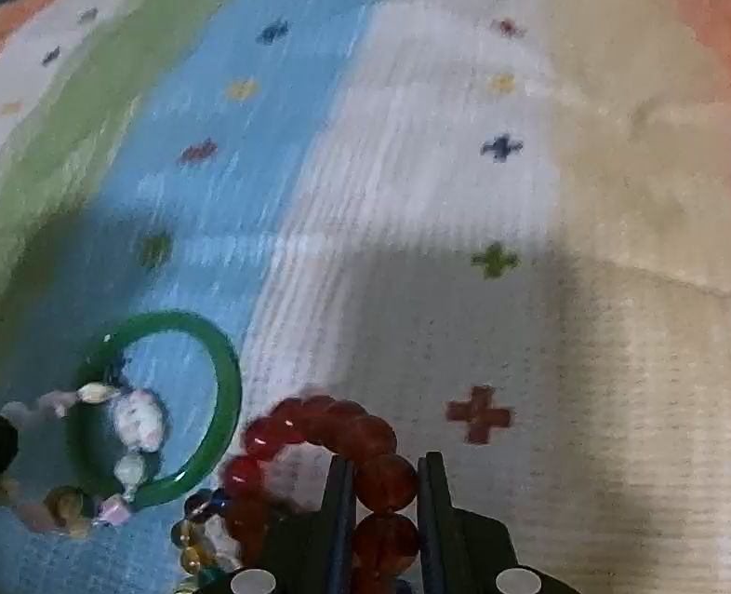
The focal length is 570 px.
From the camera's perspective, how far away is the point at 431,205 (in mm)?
220

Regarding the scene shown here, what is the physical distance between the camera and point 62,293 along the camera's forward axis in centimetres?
23.1

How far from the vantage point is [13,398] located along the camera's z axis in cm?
20.3

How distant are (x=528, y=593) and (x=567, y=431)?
100 mm

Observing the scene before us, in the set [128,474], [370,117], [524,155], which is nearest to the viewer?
[128,474]

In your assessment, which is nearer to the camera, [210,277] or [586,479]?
[586,479]

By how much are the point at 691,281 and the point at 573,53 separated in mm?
156

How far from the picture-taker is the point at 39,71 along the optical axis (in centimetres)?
35.5

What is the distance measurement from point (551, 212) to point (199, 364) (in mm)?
142

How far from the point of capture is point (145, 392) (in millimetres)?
195

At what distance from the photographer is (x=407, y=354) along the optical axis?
18.6cm

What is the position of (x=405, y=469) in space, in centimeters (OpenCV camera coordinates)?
(0.8, 3.6, 11.6)

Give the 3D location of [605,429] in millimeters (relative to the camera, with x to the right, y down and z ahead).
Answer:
(74, 40, 161)

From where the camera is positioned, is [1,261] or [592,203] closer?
[592,203]

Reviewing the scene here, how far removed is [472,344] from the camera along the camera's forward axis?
18.4 centimetres

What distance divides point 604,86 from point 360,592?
0.844 ft

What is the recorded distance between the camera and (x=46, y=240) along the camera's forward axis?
0.825 ft
